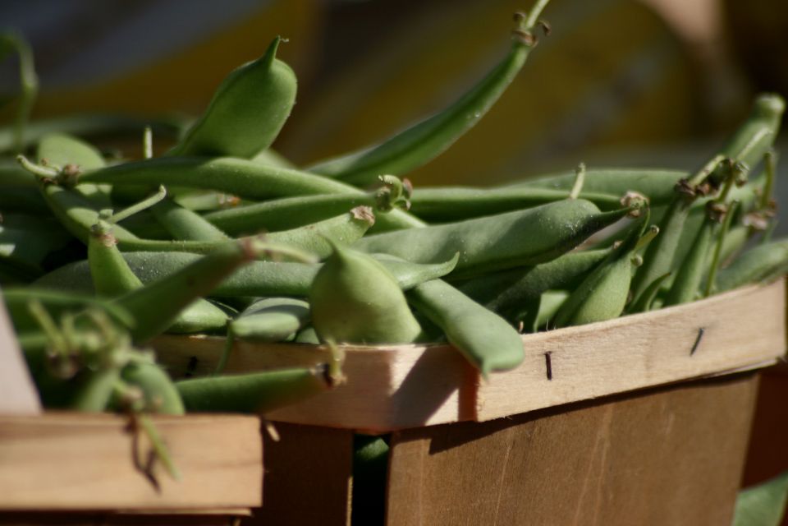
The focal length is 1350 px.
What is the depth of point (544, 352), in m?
0.369
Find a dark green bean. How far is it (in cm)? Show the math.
Pixel: (231, 179)
Endpoints: (81, 174), (423, 223)
Size in the image = √((423 − 81)² + (223 − 174)²) = 345 px
Actual size ≈ 10.7 cm
Depth = focal length × actual size ÷ size in the image = 1350 × 10.7 ÷ 345 = 41.9 cm
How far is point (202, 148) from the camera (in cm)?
42.5
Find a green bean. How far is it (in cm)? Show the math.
Pixel: (242, 278)
Endpoints: (35, 284), (452, 268)
Size in the image = √((452 − 35)² + (284 − 268)²) = 417 px
Actual size ≈ 11.7 cm
Depth = focal length × actual size ÷ size in the image = 1350 × 11.7 ÷ 417 = 37.9 cm
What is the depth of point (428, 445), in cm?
36.0
